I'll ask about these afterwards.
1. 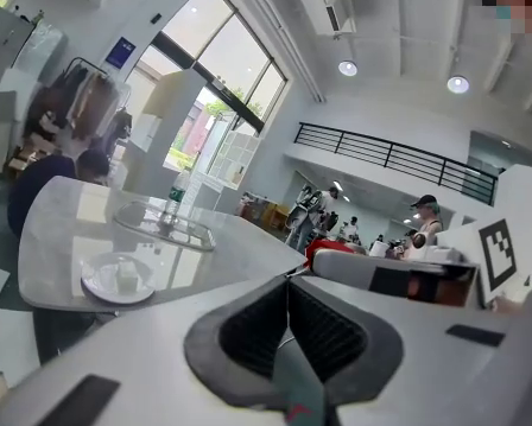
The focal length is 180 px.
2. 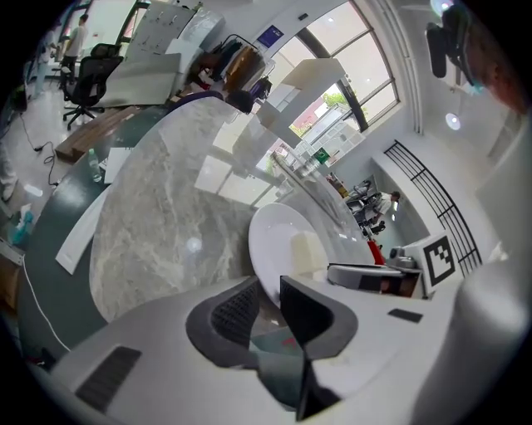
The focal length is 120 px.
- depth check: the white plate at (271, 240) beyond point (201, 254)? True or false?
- true
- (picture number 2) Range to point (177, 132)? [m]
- approximately 0.14 meters
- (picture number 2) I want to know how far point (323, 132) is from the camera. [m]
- approximately 3.16 meters
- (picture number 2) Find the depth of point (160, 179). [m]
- approximately 0.09 meters
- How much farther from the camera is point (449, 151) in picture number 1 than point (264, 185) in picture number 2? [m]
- 2.86 meters
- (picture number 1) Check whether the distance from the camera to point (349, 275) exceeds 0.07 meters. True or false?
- true
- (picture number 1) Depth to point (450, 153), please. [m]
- approximately 3.06 meters
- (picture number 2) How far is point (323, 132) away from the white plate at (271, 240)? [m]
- approximately 4.22 meters
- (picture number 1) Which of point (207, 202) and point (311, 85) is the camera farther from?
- point (311, 85)
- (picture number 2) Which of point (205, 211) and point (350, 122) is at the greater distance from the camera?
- point (350, 122)
